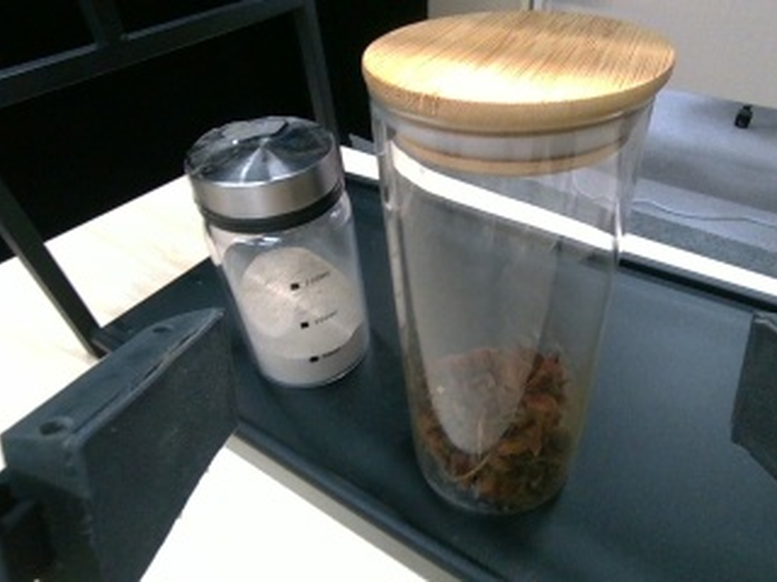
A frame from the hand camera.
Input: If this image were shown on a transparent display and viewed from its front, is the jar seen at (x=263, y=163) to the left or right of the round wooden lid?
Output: left
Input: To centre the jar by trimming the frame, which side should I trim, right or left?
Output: right
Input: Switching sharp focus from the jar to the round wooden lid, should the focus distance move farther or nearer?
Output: nearer
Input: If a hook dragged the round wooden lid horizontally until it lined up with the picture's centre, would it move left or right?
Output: left
